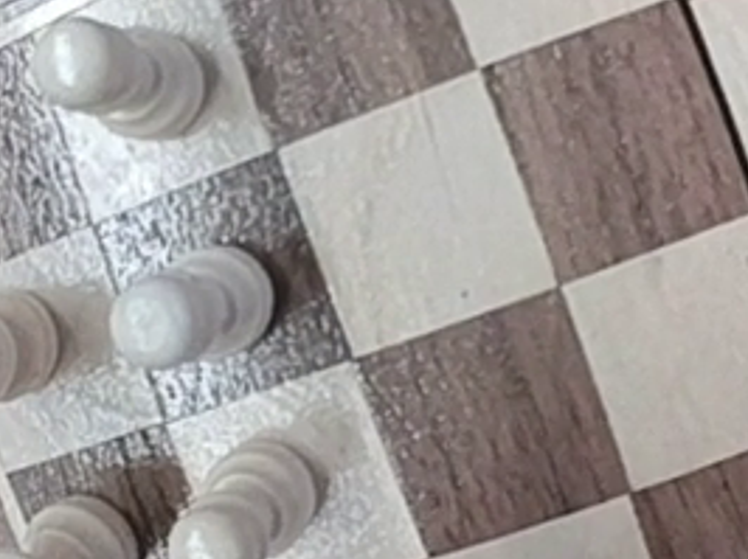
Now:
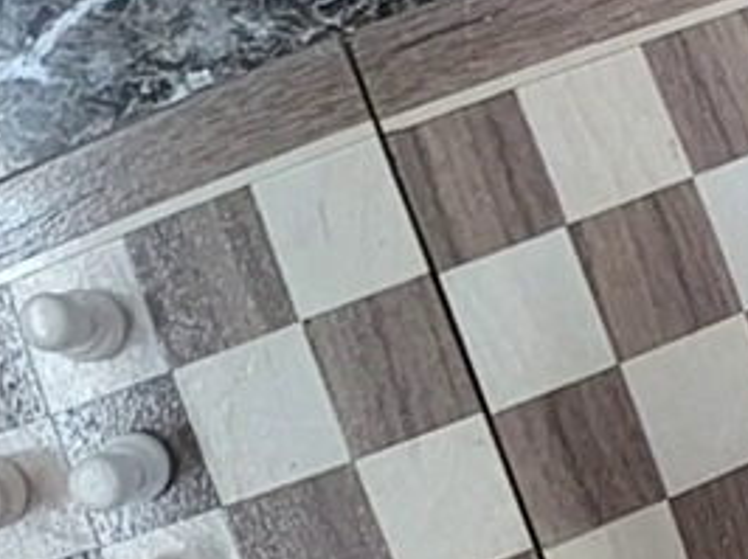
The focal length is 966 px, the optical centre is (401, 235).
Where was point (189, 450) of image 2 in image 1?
[303, 272]
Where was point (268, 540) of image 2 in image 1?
[424, 410]
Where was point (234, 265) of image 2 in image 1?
out of view
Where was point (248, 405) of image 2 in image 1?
[397, 201]
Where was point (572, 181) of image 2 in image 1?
out of view
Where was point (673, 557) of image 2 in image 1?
out of view
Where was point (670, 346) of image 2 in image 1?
out of view
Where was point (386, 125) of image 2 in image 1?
out of view
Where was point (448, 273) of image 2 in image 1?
out of view
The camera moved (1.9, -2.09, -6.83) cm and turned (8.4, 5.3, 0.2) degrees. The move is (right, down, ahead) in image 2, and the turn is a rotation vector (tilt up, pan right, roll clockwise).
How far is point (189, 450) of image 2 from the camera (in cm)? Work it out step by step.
Match in image 1: (303, 272)
Lens distortion: too large to triangulate
Estimated depth ~ 19.5 cm
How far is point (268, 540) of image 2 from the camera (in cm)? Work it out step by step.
Match in image 1: (424, 410)
Lens distortion: too large to triangulate
Estimated depth ~ 19.3 cm
